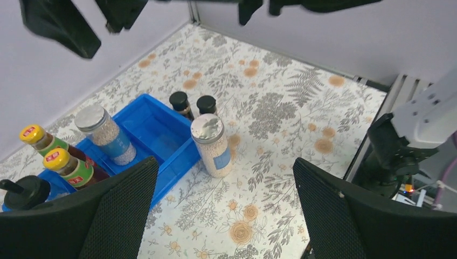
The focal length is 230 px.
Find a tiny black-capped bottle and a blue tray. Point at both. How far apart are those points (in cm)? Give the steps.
Tiny black-capped bottle: at (207, 101), depth ≈ 49.5 cm
Blue tray: at (156, 128), depth ≈ 59.7 cm
Difference in the image plane ≈ 15.1 cm
Depth difference = 59.7 - 49.5 = 10.2 cm
Distance = sqrt(difference in the image plane^2 + depth difference^2) = sqrt(15.1^2 + 10.2^2) = 18.2 cm
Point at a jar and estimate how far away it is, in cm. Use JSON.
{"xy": [94, 121], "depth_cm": 42.4}
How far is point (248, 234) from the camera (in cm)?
43.0
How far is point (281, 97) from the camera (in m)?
0.617
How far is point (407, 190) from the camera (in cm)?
44.5
